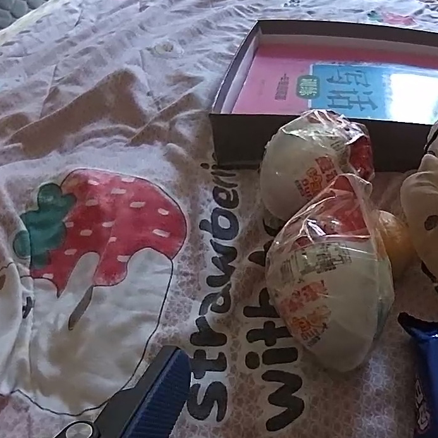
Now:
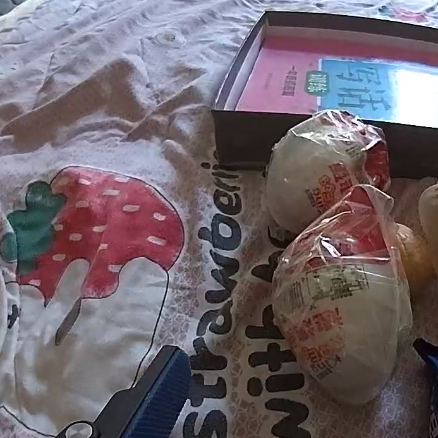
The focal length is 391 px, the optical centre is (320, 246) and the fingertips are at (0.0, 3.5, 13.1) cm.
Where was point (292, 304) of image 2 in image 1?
[283, 280]
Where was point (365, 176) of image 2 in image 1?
[350, 168]
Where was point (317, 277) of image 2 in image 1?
[305, 254]
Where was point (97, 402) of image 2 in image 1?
[108, 380]
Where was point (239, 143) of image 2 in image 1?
[236, 143]
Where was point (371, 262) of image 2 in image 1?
[352, 240]
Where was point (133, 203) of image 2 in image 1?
[138, 200]
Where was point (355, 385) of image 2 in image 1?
[342, 351]
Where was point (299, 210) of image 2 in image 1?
[289, 199]
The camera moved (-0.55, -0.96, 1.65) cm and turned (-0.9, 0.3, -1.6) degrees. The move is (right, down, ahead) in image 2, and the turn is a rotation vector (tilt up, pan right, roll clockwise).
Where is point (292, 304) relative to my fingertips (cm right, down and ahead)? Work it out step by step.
Match in image 1: (283, 280)
Lens distortion: small
Corrected for the turn = (283, 280) rotated by (0.9, -0.3, 1.6) degrees = (280, 273)
Shift in y = 273 - 304 = -31 px
Pixels from centre = 273 - 246 = 27 px
Depth = (focal length * move down - pixels from centre * move ahead) / shift = (391 * (-0.96) - 27 * 1.65) / (-31) = (-375.36 - 44.55) / (-31) = -419.91 / (-31) = 13.5 cm
Right of the camera = (x - centre x) * depth / focal length = (292 - 320) * 13.5 / 391 = -1.0 cm
Down from the camera = (y - centre y) * depth / focal length = (304 - 246) * 13.5 / 391 = 2.0 cm
Offset = (right, down, depth) - fingertips = (-1.0, 2.0, 13.5) - (0.0, 3.5, 13.1) = (-1.0, -1.5, 0.4) cm
If I closed now, would that point be between the fingertips? maybe
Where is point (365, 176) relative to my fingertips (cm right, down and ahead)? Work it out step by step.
Match in image 1: (350, 168)
Lens distortion: small
Corrected for the turn = (350, 168) rotated by (0.9, -0.3, 1.6) degrees = (350, 162)
Shift in x = 350 - 365 = -15 px
Pixels from centre = 350 - 320 = 30 px
Depth = (focal length * move right - pixels from centre * move ahead) / shift = (391 * (-0.55) - 30 * 1.65) / (-15) = (-215.05 - 49.5) / (-15) = -264.55 / (-15) = 17.6 cm
Right of the camera = (x - centre x) * depth / focal length = (365 - 320) * 17.6 / 391 = 2.0 cm
Down from the camera = (y - centre y) * depth / focal length = (176 - 246) * 17.6 / 391 = -3.2 cm
Offset = (right, down, depth) - fingertips = (2.0, -3.2, 17.6) - (0.0, 3.5, 13.1) = (2.0, -6.7, 4.5) cm
If I closed now, would that point be between the fingertips? no
